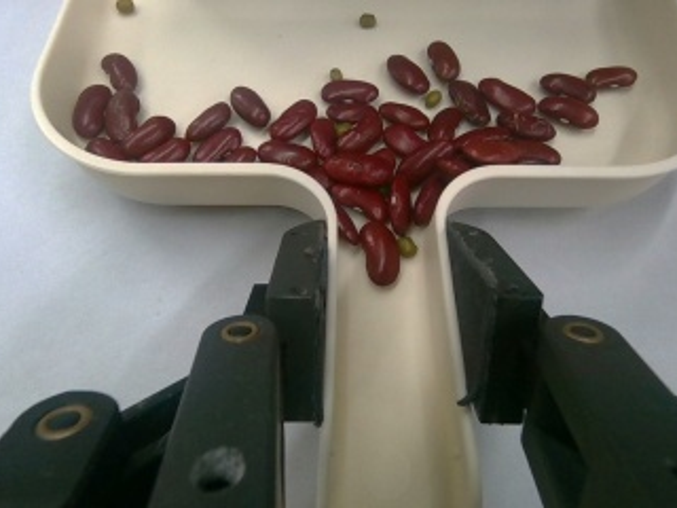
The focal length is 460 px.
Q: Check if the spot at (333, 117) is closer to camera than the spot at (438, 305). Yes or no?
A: no
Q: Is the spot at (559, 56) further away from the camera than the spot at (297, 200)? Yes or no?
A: yes
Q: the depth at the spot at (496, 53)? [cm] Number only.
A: 13.5
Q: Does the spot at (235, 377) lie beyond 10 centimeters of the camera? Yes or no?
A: no
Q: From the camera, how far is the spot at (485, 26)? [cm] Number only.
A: 14.0
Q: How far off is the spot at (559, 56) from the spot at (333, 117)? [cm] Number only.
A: 7.1
